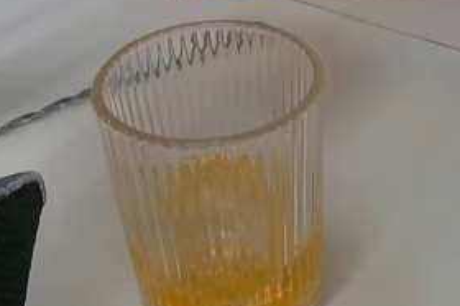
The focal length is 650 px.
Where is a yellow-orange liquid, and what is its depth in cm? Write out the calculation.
Pixel: (229, 282)
Opposite edges: (132, 256), (319, 256)
Apparent size = 319 - 132 = 187 px
Actual size ≈ 6.1 cm
Depth = focal length * actual size / apparent size = 650 * 6.1 / 187 = 21.2 cm
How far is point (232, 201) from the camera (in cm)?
17.4
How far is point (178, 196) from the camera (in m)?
0.18
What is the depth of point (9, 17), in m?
0.44
